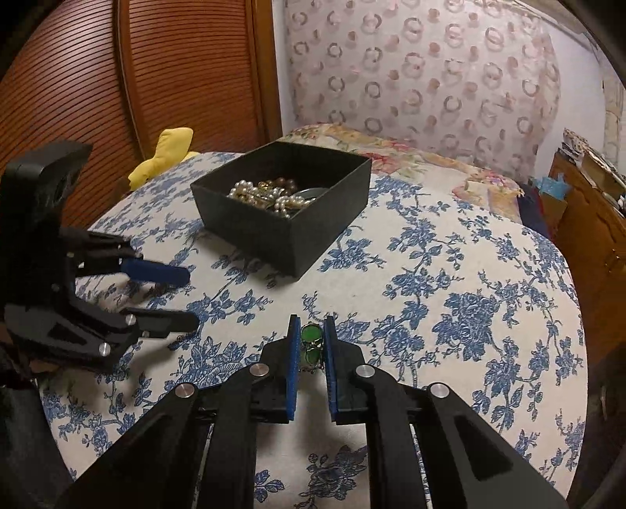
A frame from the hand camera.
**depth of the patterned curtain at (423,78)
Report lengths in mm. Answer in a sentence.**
The camera is separated from the patterned curtain at (423,78) by 1279 millimeters.

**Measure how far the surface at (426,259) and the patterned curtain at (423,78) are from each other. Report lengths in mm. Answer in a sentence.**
The vector from the surface at (426,259) to the patterned curtain at (423,78) has a length of 1922 millimeters.

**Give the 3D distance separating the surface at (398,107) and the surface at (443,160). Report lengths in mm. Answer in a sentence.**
The actual distance between the surface at (398,107) and the surface at (443,160) is close to 870 millimeters.

